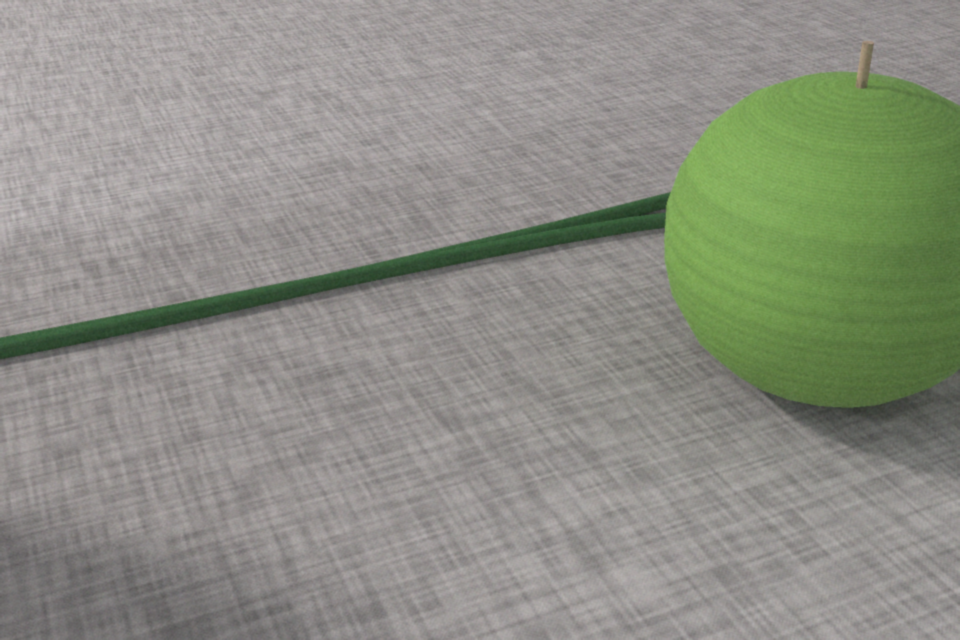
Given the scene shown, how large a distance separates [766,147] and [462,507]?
0.338 feet

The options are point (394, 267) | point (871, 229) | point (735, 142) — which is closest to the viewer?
point (871, 229)

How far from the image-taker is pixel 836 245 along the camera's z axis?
245mm

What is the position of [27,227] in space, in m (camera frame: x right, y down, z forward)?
(-0.148, -0.030, 0.384)

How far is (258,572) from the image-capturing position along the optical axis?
0.795ft

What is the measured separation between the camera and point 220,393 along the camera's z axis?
0.299 meters

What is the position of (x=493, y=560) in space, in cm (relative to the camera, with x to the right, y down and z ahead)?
(0.3, 5.0, 24.4)

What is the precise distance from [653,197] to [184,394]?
0.168 metres

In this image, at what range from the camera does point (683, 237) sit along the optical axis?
0.271 m

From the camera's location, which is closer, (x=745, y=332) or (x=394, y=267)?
(x=745, y=332)

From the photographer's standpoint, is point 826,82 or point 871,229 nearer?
point 871,229

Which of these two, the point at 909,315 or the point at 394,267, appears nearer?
the point at 909,315

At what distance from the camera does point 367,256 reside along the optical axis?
0.362m

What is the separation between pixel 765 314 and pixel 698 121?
0.214 m

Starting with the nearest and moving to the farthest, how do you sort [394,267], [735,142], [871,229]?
1. [871,229]
2. [735,142]
3. [394,267]

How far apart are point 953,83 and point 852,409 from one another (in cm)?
25.5

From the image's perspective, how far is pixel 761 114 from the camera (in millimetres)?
265

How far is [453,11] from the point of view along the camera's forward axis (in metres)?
0.589

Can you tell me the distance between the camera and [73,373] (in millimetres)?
308

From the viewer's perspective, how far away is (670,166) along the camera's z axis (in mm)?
418

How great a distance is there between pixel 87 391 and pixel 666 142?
0.767 ft

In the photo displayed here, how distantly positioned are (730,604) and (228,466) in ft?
0.385

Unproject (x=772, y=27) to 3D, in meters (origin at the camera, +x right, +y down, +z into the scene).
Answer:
(0.139, -0.139, 0.558)
